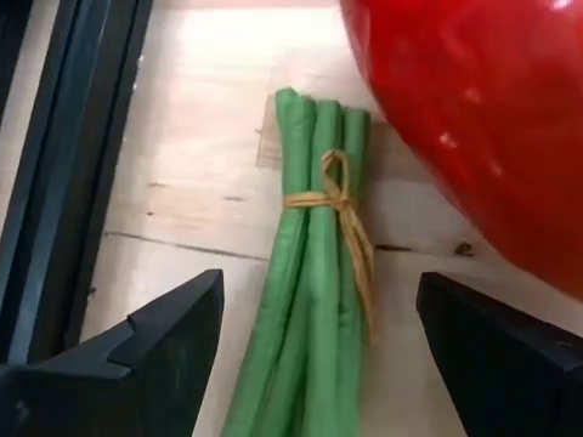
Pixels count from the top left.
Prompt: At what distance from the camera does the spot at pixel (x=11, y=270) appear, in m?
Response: I'd estimate 0.126 m.

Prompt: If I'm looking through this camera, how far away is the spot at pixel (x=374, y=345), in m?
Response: It's about 0.115 m away.

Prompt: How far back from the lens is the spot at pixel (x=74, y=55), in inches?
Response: Estimated at 5.4 in.

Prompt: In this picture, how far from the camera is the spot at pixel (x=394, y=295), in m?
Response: The depth is 0.118 m.

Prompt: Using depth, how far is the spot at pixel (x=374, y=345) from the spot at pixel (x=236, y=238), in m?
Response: roughly 0.054 m

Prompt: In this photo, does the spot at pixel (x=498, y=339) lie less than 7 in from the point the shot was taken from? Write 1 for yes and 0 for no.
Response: 1

